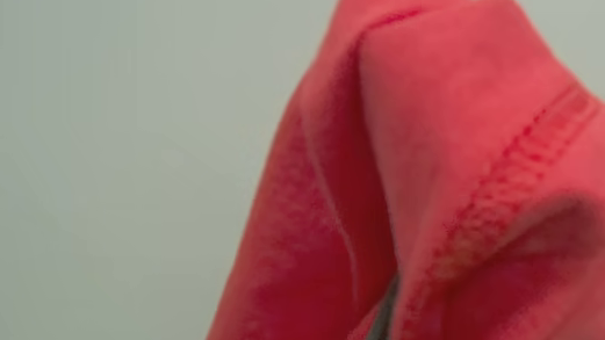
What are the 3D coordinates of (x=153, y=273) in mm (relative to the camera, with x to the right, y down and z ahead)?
(-182, 132, 774)

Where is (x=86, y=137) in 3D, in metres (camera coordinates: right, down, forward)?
(-0.233, -0.033, 0.721)

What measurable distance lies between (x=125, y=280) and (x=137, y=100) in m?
0.227

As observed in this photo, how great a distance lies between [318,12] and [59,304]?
478 mm

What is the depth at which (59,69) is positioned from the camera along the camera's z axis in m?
0.699

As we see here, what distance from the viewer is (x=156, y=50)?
695 mm

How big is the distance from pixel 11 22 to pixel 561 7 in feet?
1.988

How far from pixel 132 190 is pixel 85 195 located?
0.051m

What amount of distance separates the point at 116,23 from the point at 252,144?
0.184 metres

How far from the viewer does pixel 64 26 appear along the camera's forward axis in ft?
2.250

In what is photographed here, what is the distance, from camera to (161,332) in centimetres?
79.9

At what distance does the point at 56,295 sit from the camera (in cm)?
77.8

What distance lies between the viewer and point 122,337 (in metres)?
0.798

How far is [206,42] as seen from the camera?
0.693m

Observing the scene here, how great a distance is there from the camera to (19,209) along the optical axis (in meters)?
0.744

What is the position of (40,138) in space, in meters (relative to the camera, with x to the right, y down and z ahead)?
(-0.280, -0.030, 0.720)

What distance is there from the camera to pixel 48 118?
714mm
